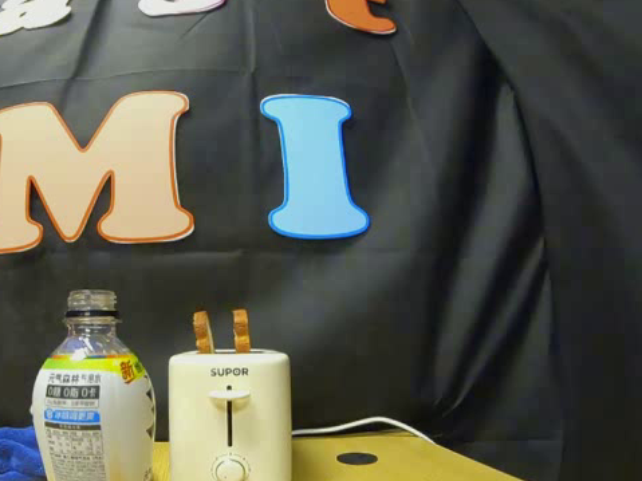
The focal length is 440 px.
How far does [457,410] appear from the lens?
0.641 m

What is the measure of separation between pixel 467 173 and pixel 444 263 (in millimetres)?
194

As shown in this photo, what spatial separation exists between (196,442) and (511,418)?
1.751ft

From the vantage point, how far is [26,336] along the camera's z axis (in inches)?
22.81

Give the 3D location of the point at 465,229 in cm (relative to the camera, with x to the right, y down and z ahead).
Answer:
(25.2, -3.1, 73.0)

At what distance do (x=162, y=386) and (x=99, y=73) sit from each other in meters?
0.709

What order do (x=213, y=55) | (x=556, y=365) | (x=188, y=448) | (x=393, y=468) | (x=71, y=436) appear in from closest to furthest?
(x=71, y=436), (x=188, y=448), (x=393, y=468), (x=556, y=365), (x=213, y=55)

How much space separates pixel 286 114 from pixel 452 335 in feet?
1.675

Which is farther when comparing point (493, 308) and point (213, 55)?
point (213, 55)

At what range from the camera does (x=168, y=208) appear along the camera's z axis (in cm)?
68.0

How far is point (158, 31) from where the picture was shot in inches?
31.77

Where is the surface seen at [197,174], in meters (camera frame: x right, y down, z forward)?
(-0.200, -0.131, 0.707)

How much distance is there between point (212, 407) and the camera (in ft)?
1.187

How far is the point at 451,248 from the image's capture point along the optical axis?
2.352 feet

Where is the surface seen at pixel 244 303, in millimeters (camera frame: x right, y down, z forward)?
(-118, 111, 660)

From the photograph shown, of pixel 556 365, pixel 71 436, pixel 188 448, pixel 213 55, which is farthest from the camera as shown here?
pixel 213 55

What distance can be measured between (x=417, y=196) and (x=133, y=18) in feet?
2.478

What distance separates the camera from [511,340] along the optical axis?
2.178 ft

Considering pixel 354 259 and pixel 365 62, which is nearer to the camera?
pixel 354 259

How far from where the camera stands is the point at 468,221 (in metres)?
0.734

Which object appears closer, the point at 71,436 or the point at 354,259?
the point at 71,436

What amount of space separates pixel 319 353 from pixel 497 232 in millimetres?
384

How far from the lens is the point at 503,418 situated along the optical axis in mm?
628
